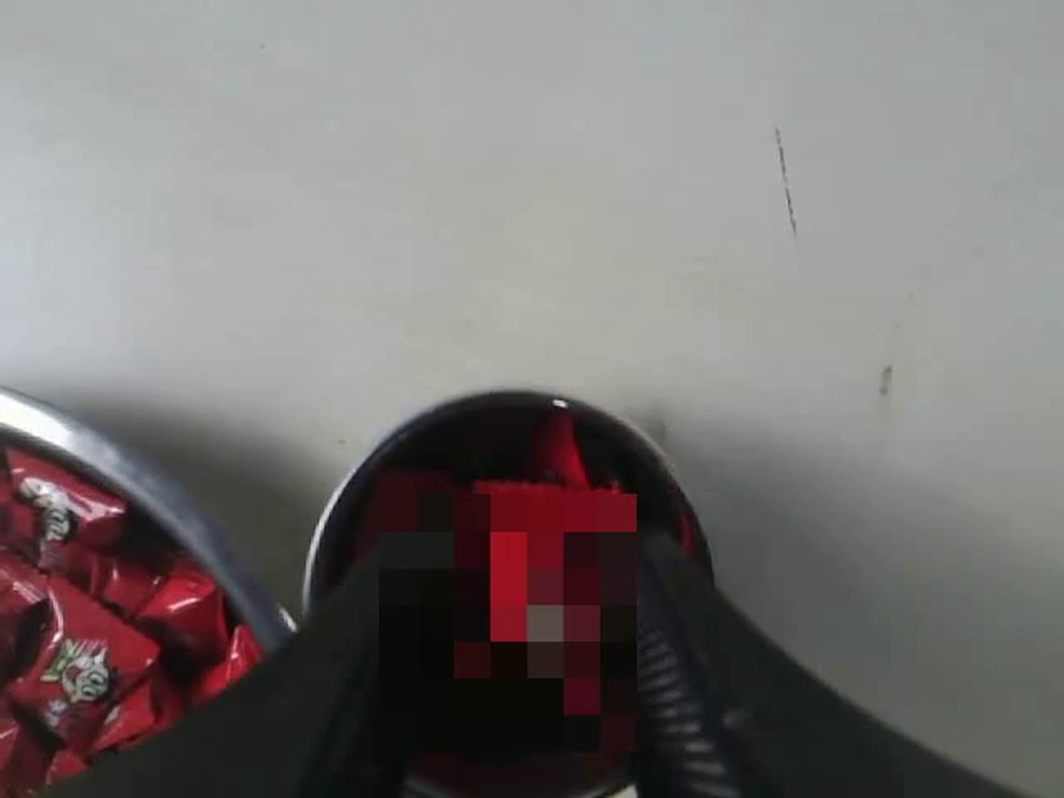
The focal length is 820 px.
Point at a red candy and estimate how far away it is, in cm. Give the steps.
Location: (93, 657)
Opposite edges: (35, 714), (107, 612)
Span in the image = √((107 - 35)² + (714 - 612)²) = 125 px
True span ≈ 3.0 cm
Distance from the camera = focal length × true span / span in the image = 820 × 3.0 / 125 = 19.7 cm
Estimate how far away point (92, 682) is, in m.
0.183
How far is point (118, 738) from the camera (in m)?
0.182
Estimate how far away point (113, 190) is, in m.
0.216
